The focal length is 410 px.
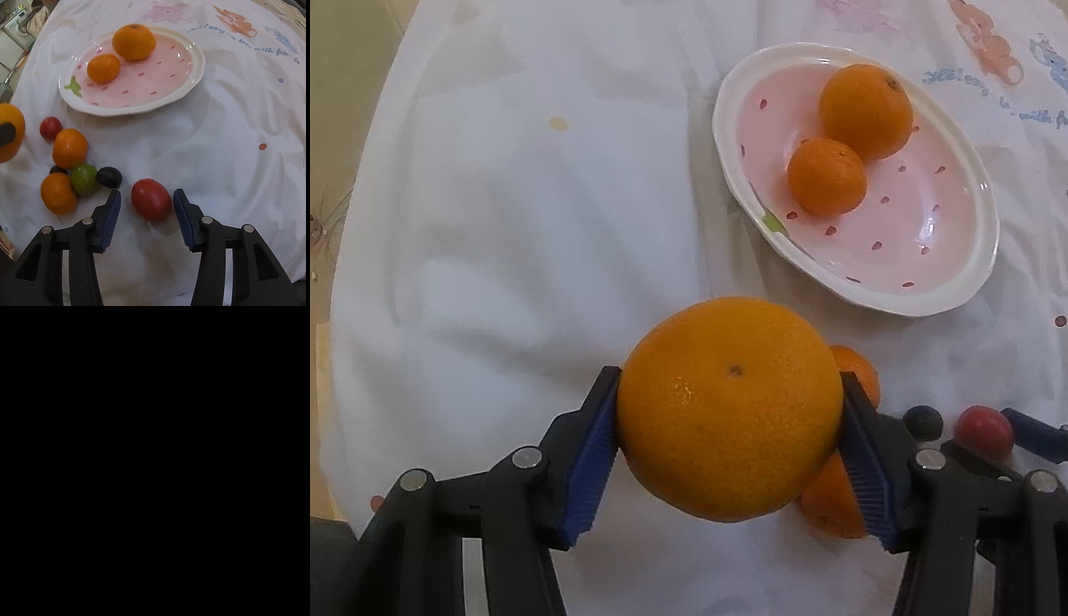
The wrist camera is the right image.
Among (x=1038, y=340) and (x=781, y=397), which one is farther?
(x=1038, y=340)

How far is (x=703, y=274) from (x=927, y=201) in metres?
0.168

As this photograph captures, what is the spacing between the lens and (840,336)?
0.654 feet

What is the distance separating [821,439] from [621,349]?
0.103m

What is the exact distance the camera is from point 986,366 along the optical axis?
199mm

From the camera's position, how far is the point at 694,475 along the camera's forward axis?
0.089m

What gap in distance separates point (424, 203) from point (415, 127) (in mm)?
65

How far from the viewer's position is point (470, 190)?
0.174m

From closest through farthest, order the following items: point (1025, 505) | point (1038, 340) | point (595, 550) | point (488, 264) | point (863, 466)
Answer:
point (1025, 505) < point (863, 466) < point (595, 550) < point (488, 264) < point (1038, 340)

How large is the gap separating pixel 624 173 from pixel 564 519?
0.540 ft

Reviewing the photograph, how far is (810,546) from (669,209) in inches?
6.93

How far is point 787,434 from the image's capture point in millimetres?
90

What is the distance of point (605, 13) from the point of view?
222 millimetres

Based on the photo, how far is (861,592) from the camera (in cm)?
15.6

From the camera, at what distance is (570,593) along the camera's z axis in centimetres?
14.3

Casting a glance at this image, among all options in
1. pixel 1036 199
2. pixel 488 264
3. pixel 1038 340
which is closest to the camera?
pixel 488 264

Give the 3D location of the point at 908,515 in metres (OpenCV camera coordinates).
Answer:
(0.040, 0.040, 0.062)

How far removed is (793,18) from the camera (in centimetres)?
25.3

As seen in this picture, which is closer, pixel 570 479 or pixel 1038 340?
pixel 570 479

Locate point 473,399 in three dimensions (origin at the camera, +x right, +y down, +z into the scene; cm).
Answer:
(-9.2, 4.0, 15.6)

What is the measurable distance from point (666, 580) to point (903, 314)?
165 millimetres

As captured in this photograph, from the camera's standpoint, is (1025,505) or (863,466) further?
(863,466)

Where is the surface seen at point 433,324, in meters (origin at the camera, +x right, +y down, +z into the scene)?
(-0.116, 0.010, 0.161)
